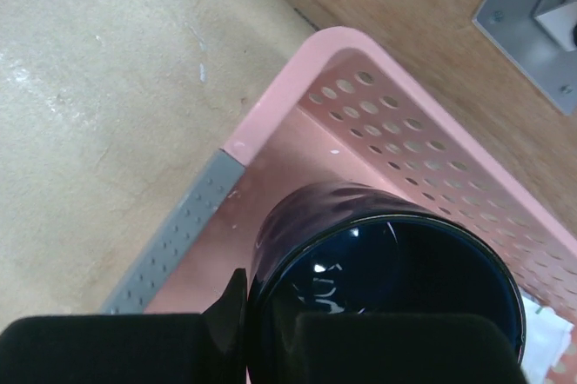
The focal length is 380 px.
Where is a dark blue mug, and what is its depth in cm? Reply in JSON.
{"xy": [358, 253], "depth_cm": 16.7}
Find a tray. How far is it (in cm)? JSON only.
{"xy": [345, 122], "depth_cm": 20.0}
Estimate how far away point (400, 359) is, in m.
0.031
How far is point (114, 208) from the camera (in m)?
0.196
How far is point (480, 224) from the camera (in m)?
0.208
